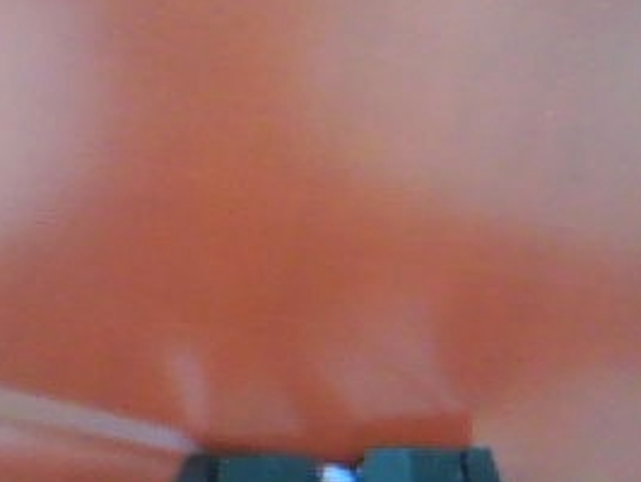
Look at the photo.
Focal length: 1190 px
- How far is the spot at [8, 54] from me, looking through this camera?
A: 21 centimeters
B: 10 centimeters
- B
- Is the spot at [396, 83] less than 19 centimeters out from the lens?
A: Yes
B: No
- A
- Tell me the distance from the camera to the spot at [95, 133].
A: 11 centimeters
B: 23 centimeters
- A
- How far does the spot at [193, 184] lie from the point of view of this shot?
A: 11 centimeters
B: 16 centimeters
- A
